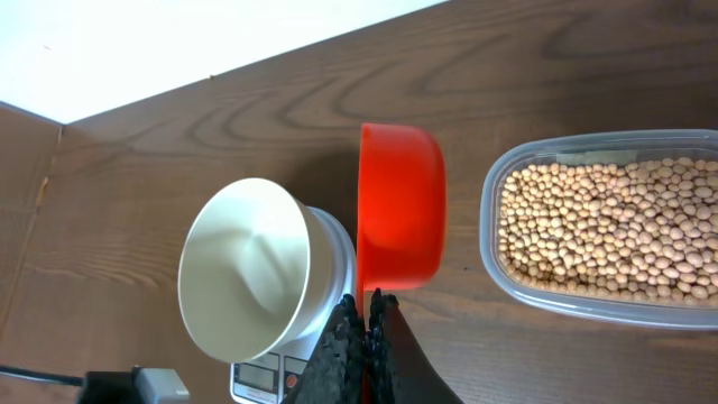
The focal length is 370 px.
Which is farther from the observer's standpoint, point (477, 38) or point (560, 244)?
point (477, 38)

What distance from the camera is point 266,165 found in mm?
493

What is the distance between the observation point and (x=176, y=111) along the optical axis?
640 mm

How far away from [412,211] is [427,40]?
37.1cm

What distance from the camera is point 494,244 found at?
10.36 inches

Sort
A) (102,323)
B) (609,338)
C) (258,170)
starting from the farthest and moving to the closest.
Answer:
(102,323) → (258,170) → (609,338)

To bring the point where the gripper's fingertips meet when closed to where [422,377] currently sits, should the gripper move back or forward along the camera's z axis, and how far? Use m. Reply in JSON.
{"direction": "back", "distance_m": 0.035}

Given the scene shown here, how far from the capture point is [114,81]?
65.4 centimetres

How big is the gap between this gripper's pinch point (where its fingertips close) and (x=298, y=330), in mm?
237

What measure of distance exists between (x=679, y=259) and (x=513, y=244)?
0.094 meters

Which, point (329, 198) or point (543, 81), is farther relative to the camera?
point (329, 198)

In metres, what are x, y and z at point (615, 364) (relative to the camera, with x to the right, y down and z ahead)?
(0.190, 0.120, 0.264)

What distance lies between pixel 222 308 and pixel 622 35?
45.6 centimetres

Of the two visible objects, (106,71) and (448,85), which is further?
(106,71)

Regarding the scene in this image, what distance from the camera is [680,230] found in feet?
0.729

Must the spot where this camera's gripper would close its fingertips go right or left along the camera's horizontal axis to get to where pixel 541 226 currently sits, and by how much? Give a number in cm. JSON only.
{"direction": "right", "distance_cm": 13.5}

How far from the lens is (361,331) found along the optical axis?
3.26 inches

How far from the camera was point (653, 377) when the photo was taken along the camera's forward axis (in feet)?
0.829

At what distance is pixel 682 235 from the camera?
0.221m

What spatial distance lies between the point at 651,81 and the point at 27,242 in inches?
44.29

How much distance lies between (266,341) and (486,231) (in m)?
0.227

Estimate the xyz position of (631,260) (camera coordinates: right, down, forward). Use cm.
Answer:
(17.7, 3.9, 23.2)

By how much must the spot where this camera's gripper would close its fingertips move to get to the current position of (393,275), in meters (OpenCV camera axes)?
(0.010, -0.015, 0.003)

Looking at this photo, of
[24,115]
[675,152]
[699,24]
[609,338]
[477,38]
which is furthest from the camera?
[24,115]

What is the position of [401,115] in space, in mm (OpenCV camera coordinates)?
(51, -95, 407)

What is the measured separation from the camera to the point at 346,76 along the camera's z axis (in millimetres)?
460

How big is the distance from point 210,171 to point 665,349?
0.549 metres
